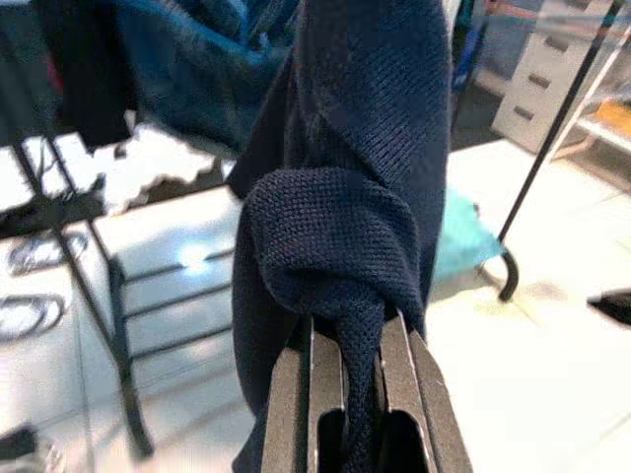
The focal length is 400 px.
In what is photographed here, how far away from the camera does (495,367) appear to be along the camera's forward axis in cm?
100.2

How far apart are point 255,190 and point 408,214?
0.112ft

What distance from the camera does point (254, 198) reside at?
88mm

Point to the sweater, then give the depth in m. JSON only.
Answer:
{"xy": [346, 198], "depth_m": 0.082}

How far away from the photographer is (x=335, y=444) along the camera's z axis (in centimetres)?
6.6

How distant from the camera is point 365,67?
0.292ft

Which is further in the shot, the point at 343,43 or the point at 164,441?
the point at 164,441

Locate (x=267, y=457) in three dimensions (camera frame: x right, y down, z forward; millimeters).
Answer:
(-8, 35, 63)

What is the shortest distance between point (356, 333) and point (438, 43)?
0.225ft

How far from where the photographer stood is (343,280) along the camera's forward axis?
79mm

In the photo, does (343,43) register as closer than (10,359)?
Yes

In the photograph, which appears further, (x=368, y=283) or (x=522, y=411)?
(x=522, y=411)

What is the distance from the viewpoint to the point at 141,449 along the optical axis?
786mm

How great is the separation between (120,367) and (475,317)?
89.3 cm

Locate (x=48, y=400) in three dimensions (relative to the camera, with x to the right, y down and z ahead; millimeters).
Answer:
(-579, 353, 848)

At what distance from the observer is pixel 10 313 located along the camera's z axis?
0.98 metres

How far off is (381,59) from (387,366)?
6.5 centimetres

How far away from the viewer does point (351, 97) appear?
90mm
